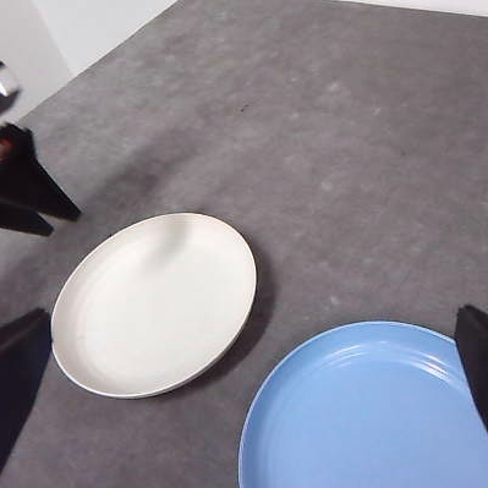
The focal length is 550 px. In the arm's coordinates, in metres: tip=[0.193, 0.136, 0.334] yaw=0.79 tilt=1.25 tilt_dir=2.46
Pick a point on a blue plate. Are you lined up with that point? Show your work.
Blue plate: at (378, 407)
Going straight down, the gripper lands: below the picture
Gap right in the picture ≈ 0.013 m
Gap up in the picture ≈ 0.136 m
Picture right, in the arm's axes = (cos(yaw), sin(yaw)) = (cos(0.79), sin(0.79)) = (0.704, 0.710)
Picture up, in the arm's axes = (-sin(yaw), cos(yaw)) = (-0.710, 0.704)
Move = gap right · picture right + gap up · picture up = 0.013 · (0.704, 0.710) + 0.136 · (-0.710, 0.704) = (-0.087, 0.105) m
Target = tip + move = (0.193, 0.136) + (-0.087, 0.105) = (0.106, 0.241) m
Length of the move = √((-0.087)² + 0.105²) = 0.136 m
Lined up (within 0.02 m)? 0.136 ≥ 0.02, so no
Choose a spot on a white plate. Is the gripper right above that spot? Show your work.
White plate: at (155, 302)
Going straight down, the gripper lands: below the picture
Gap right in the picture ≈ -0.176 m
Gap up in the picture ≈ 0.258 m
Picture right, in the arm's axes = (cos(yaw), sin(yaw)) = (cos(0.79), sin(0.79)) = (0.704, 0.710)
Picture up, in the arm's axes = (-sin(yaw), cos(yaw)) = (-0.710, 0.704)
Move = gap right · picture right + gap up · picture up = -0.176 · (0.704, 0.710) + 0.258 · (-0.710, 0.704) = (-0.307, 0.057) m
Target = tip + move = (0.193, 0.136) + (-0.307, 0.057) = (-0.114, 0.193) m
Length of the move = √((-0.307)² + 0.057²) = 0.312 m
Lined up (within 0.02 m)? 0.312 ≥ 0.02, so no
